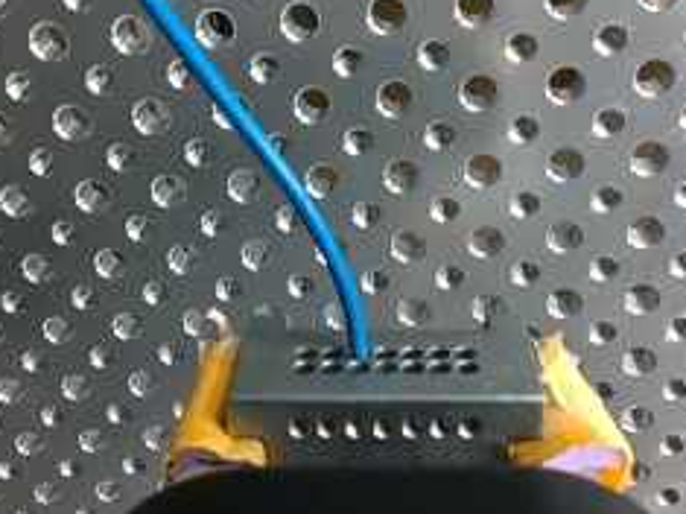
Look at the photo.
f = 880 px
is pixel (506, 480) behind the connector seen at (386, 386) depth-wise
No
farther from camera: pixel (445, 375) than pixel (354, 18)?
No
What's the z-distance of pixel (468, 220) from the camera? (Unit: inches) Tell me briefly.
About 8.8 in from the camera.
